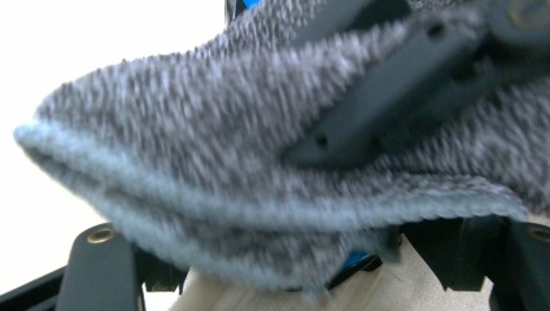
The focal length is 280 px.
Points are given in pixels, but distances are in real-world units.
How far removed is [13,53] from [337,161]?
0.19 meters

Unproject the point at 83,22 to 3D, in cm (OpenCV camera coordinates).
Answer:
(-11.2, -7.8, 16.4)

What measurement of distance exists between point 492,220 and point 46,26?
0.23 metres

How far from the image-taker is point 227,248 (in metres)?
0.06

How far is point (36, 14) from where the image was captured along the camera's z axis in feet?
0.55

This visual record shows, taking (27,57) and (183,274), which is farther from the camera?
(27,57)

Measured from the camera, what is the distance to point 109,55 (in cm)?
15.0

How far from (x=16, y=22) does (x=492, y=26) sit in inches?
8.95

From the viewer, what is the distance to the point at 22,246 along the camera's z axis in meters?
0.10

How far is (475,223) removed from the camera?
0.06m

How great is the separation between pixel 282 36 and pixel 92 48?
5.08 inches

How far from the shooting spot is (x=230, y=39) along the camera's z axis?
0.08 metres

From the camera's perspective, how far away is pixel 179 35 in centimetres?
15.8

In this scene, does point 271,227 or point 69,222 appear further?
point 69,222

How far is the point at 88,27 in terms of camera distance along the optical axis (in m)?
0.16

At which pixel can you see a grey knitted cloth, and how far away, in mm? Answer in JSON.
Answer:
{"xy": [195, 141], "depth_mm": 53}

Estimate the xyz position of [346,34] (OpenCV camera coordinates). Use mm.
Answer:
(15, -25, 57)

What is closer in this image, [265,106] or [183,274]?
[265,106]
